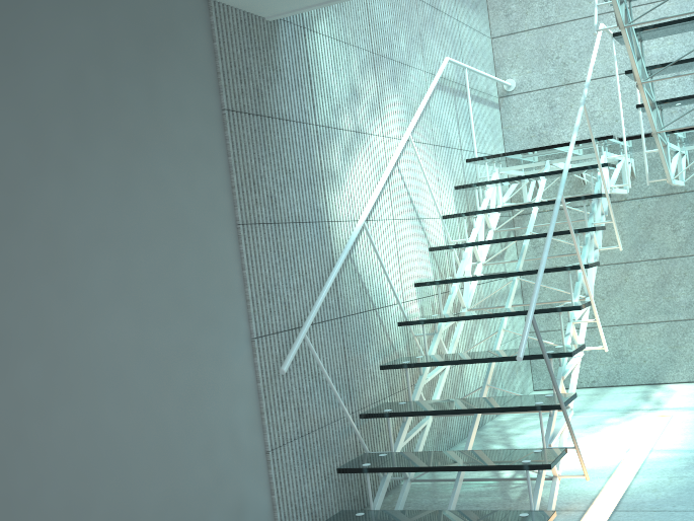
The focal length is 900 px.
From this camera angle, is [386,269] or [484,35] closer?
[386,269]

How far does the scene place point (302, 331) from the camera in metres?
3.29

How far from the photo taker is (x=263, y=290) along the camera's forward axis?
3.28 m

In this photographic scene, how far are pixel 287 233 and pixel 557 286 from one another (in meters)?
3.00

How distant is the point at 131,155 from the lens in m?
2.75

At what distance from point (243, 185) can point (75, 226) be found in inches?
32.6

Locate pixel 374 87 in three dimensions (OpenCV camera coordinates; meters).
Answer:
(0.13, -0.83, 4.32)

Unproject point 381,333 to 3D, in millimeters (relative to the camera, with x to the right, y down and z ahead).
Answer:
(158, 335, 4088)

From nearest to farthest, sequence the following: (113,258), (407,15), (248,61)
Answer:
(113,258) < (248,61) < (407,15)

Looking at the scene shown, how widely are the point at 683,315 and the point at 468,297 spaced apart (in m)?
1.88

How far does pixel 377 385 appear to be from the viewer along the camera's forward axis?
3994mm

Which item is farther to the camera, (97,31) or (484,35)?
(484,35)

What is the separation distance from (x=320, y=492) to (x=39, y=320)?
4.88 ft

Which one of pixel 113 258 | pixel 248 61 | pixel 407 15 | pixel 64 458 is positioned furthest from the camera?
pixel 407 15

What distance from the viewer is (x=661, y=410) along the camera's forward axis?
489 cm

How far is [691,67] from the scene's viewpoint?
439 cm

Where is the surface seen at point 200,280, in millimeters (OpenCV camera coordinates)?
(-477, 65, 2973)

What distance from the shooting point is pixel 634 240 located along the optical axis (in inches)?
225

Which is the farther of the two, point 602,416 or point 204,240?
point 602,416

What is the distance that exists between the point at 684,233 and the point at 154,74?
152 inches

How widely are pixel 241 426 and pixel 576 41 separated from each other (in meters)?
3.87

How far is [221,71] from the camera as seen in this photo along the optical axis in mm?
3193

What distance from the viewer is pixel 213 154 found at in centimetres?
312
